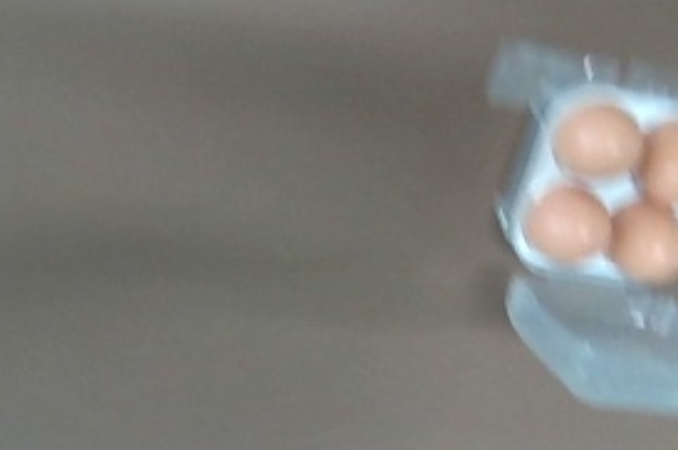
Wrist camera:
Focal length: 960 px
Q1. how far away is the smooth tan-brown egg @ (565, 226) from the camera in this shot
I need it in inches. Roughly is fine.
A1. Approximately 19 inches.

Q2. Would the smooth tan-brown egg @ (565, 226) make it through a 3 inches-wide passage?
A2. Yes.

